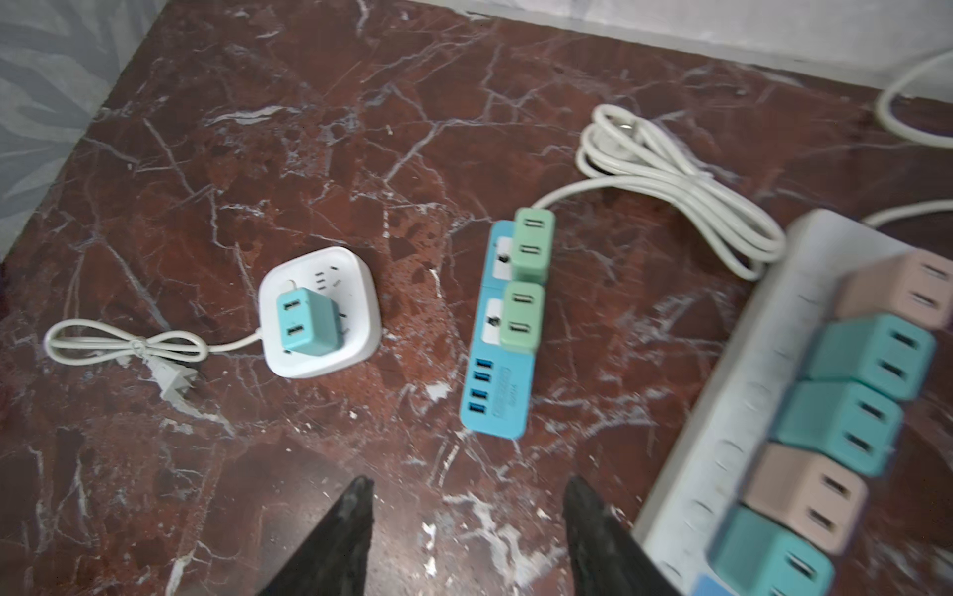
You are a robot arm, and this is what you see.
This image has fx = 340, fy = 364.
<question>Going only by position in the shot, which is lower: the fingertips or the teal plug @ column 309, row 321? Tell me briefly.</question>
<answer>In the shot, the fingertips appear lower than the teal plug @ column 309, row 321.</answer>
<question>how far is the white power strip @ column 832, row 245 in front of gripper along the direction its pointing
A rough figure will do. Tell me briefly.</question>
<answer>Roughly 0.17m.</answer>
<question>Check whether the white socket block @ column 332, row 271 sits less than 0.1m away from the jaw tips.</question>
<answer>No</answer>
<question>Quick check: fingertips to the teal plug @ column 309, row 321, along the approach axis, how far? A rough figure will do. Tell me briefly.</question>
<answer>0.15m forward.</answer>
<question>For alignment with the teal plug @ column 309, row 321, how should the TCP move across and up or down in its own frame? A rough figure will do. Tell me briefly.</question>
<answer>Shift 0.11m to the left and 0.03m down.</answer>
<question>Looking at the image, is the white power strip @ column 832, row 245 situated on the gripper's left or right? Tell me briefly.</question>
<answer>Pretty sure it's right.</answer>
